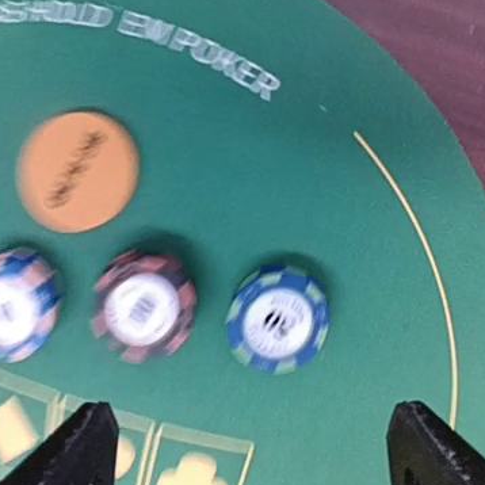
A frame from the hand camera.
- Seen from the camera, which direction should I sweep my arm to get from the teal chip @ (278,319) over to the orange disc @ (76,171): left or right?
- left
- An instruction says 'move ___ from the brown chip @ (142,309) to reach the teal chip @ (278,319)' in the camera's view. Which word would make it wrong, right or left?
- left
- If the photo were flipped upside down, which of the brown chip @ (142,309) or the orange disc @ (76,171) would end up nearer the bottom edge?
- the orange disc
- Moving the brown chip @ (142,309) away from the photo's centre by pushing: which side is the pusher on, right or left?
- right
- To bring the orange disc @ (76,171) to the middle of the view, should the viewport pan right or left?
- left
